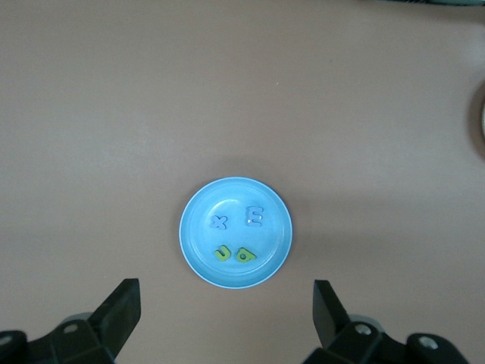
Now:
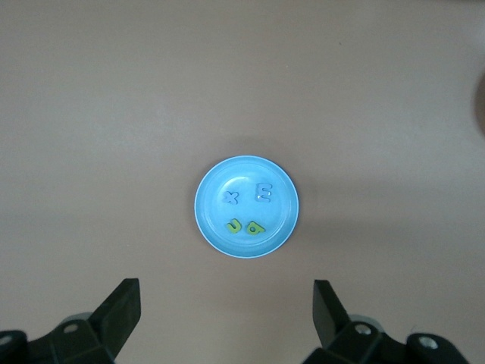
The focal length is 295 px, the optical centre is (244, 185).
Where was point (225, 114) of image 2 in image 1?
[212, 133]
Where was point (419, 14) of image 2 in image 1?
[409, 32]
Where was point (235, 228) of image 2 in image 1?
[224, 256]
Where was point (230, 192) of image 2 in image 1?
[218, 217]
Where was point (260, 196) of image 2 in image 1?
[250, 221]
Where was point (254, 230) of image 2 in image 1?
[244, 257]
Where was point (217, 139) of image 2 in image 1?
[204, 159]
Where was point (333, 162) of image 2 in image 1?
[327, 183]
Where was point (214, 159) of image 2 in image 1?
[201, 181]
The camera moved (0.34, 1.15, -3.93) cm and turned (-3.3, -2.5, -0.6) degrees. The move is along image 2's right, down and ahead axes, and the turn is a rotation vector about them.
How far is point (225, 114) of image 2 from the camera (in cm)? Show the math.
Same point in image 1: (212, 133)
Lens distortion: small
Corrected for the turn = (212, 133) rotated by (3.3, 2.5, 0.6) degrees = (225, 115)
Parallax in y = 115 − 114 = 1 px, too small to triangulate
Estimated depth ≈ 57.1 cm
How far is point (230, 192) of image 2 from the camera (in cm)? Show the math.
Same point in image 1: (218, 217)
Lens distortion: small
Corrected for the turn = (218, 217) rotated by (3.3, 2.5, 0.6) degrees = (231, 200)
Parallax in y = 200 − 192 = 8 px, too small to triangulate
Estimated depth ≈ 58.0 cm
